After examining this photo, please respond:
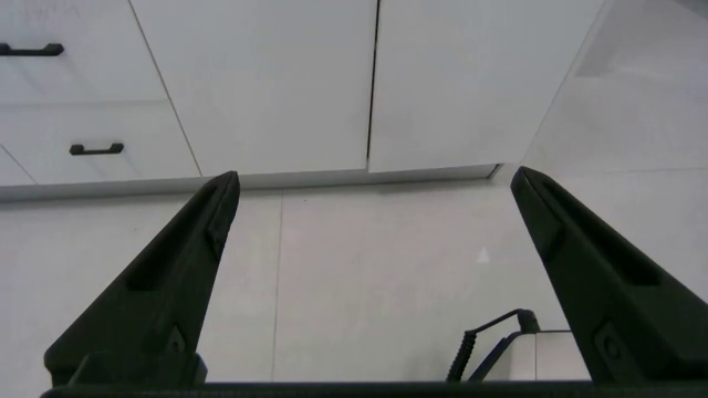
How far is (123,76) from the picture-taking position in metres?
0.64

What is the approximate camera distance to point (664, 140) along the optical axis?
46.30 inches

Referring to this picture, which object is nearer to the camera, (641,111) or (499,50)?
(499,50)

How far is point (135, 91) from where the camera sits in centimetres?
66.4

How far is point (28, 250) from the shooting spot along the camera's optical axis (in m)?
0.83

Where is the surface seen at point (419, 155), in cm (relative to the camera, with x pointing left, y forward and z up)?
(-15.1, 84.7, 11.9)

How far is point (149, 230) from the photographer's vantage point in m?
0.87

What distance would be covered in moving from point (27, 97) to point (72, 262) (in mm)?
362

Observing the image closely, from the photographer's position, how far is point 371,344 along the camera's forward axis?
0.72 meters

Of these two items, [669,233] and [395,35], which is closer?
[395,35]

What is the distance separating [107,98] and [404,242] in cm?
68.3

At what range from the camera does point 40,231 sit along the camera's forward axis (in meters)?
0.86

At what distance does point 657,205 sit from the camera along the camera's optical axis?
3.265ft

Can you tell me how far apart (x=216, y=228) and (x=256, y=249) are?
772 mm

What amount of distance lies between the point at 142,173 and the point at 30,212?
0.35 metres

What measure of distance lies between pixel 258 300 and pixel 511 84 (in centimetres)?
68.5

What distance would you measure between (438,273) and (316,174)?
392mm

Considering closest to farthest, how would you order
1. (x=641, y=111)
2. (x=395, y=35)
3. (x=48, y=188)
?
(x=395, y=35) < (x=48, y=188) < (x=641, y=111)

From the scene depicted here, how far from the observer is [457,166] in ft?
2.89

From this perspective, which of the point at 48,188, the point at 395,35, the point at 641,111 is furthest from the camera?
the point at 641,111

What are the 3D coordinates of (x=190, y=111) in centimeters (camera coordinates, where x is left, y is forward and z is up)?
(32.4, 70.8, 18.8)

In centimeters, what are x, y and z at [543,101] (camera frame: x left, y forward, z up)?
(-39.8, 76.1, 22.2)
